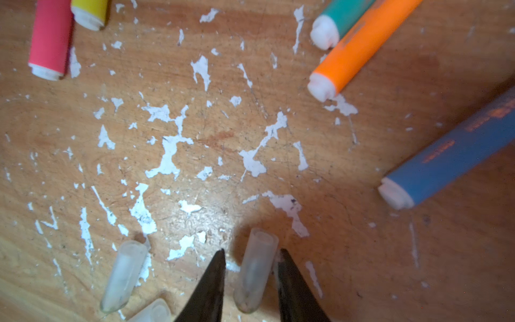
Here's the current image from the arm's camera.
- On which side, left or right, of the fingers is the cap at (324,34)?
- right
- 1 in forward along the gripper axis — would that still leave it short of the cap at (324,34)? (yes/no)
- yes
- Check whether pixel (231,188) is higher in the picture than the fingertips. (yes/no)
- yes
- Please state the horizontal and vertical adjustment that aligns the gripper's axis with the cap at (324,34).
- 1.4 in to the right; 3.8 in up
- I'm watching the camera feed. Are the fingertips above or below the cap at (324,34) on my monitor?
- below
